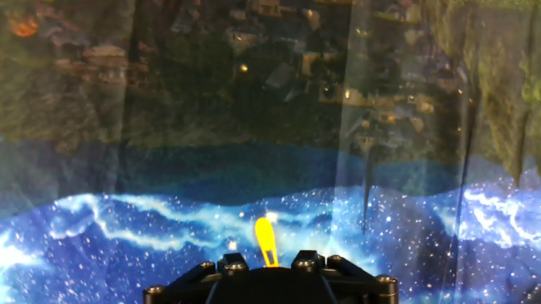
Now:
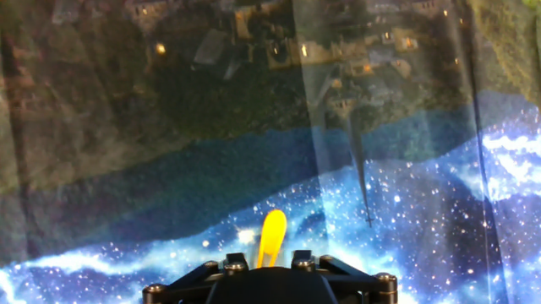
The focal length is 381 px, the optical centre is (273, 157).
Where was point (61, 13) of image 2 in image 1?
[179, 24]
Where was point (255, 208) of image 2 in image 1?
[283, 198]
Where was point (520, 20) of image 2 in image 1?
[516, 110]
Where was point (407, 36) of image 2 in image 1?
[427, 102]
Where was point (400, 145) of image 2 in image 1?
[401, 180]
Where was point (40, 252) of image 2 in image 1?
[124, 191]
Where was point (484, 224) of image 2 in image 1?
[448, 254]
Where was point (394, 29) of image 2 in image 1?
[418, 94]
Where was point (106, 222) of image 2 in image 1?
[176, 181]
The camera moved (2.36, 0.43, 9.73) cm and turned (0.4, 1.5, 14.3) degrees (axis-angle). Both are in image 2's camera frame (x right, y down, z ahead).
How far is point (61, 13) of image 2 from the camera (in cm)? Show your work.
In image 1: (179, 24)
Lens distortion: small
With the camera's turn undone = (179, 24) rotated by (-0.4, -1.5, -14.3) degrees = (139, 55)
Parallax in x = 139 - 61 = 78 px
Pixels from centre = 139 - 273 = -134 px
Depth = (focal length * move right - pixels from centre * move ahead) / parallax = (381 * 2.36 - (-134) * 9.73) / 78 = (899.16 - (-1303.82)) / 78 = 2202.98 / 78 = 28.2 cm
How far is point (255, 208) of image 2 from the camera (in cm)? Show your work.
In image 1: (283, 198)
Lens distortion: small
With the camera's turn undone = (283, 198) rotated by (-0.4, -1.5, -14.3) degrees = (283, 198)
Parallax in x = 283 - 255 = 28 px
Pixels from centre = 283 - 273 = 10 px
Depth = (focal length * move right - pixels from centre * move ahead) / parallax = (381 * 2.36 - 10 * 9.73) / 28 = (899.16 - 97.3) / 28 = 801.86 / 28 = 28.6 cm
